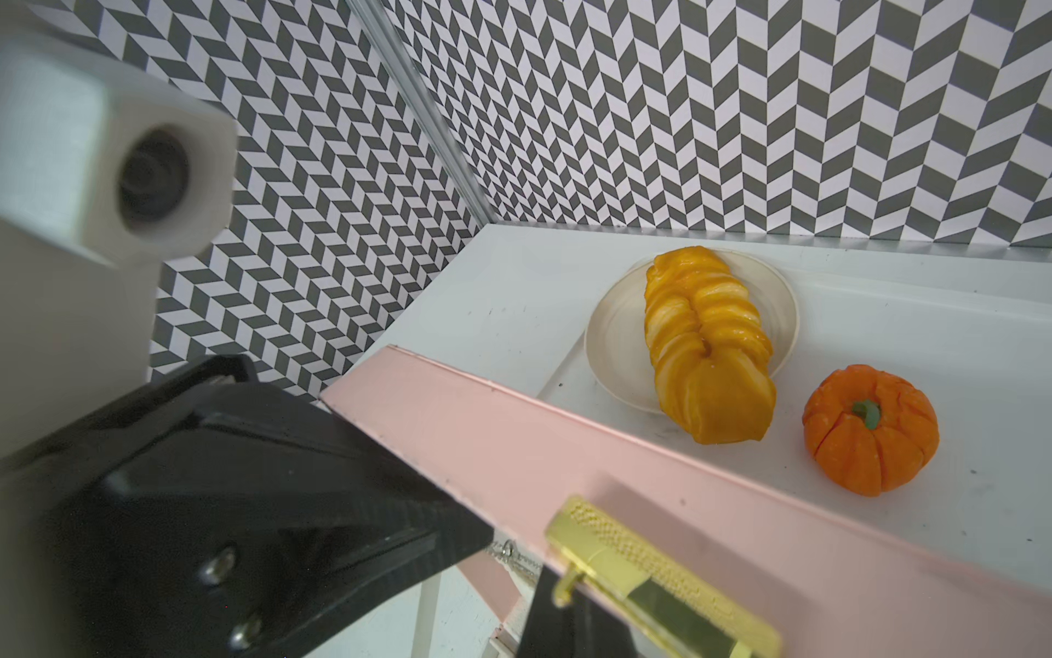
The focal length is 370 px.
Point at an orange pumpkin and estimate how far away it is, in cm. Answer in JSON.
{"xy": [871, 426], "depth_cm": 22.7}
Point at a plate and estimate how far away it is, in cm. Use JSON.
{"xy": [615, 344], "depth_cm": 40.3}
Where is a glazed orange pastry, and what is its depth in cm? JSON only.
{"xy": [707, 339], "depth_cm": 30.7}
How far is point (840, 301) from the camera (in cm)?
33.3
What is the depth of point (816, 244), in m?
0.382
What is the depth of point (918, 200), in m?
0.320
